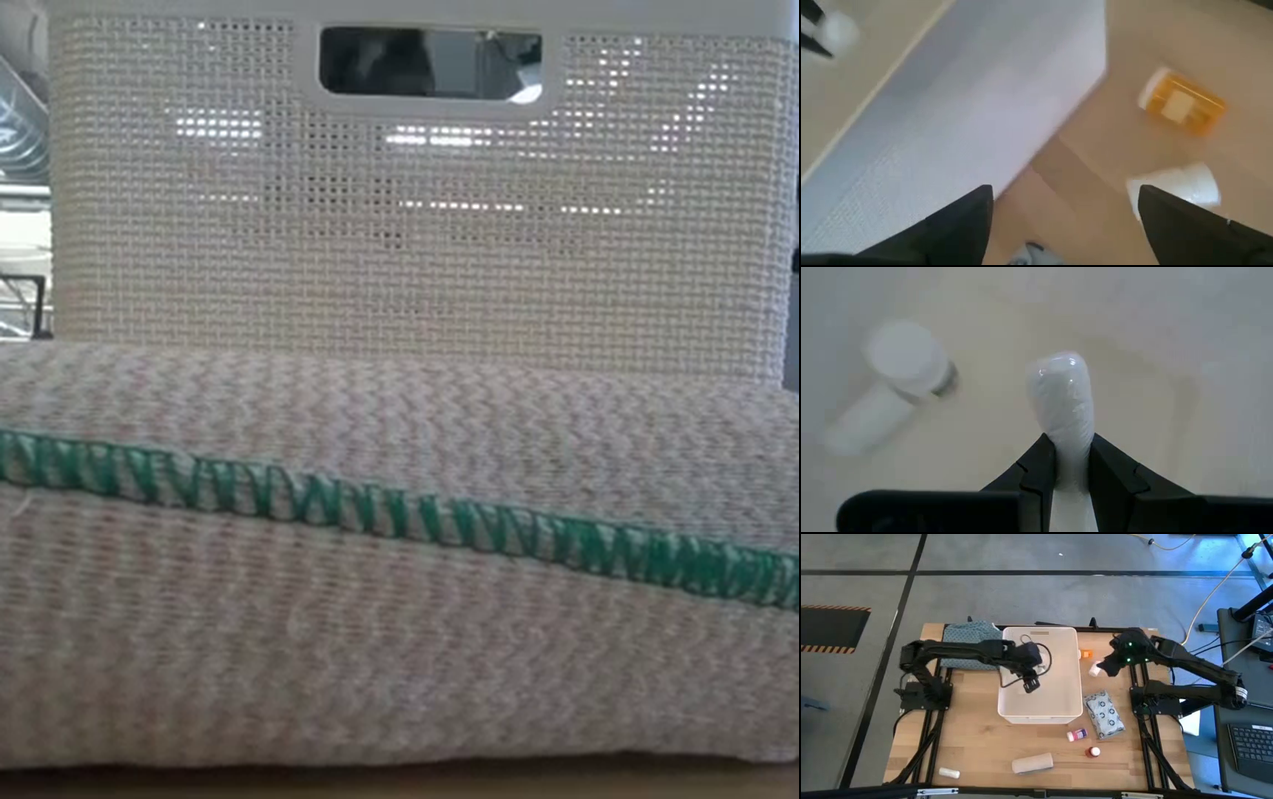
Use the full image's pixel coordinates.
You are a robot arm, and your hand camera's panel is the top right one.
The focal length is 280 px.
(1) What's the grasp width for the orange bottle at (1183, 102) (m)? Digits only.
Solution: 0.039
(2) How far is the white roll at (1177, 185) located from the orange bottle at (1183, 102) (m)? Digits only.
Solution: 0.084
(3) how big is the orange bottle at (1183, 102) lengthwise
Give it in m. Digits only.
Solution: 0.072
